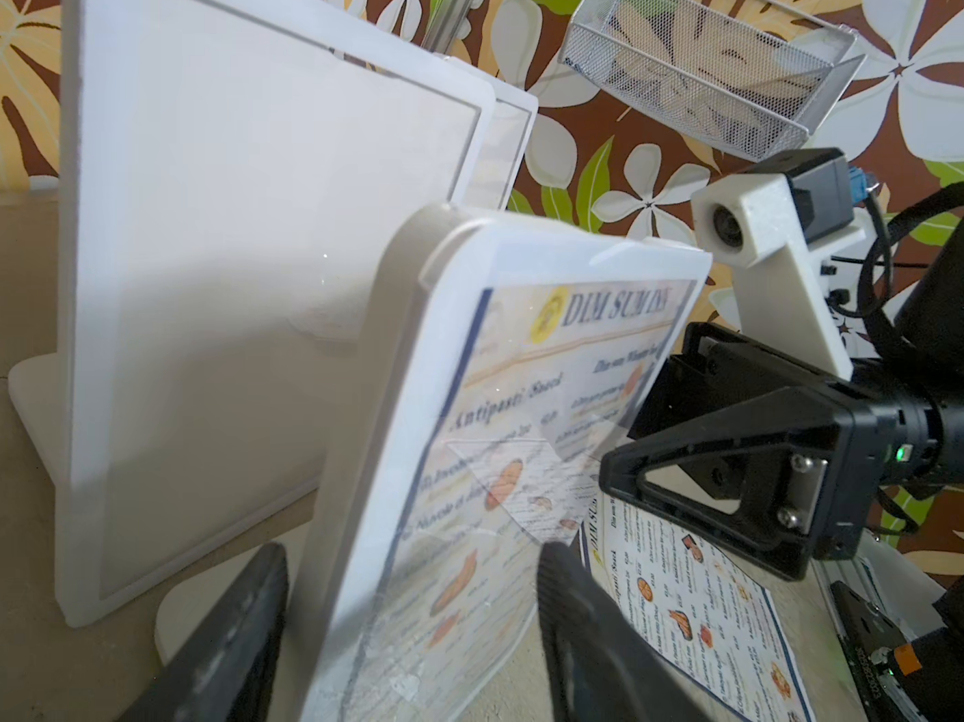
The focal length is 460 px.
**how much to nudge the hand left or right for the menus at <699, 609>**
Something like 21.5 centimeters to the right.

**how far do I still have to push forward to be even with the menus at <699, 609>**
15.5 centimeters along the approach axis.

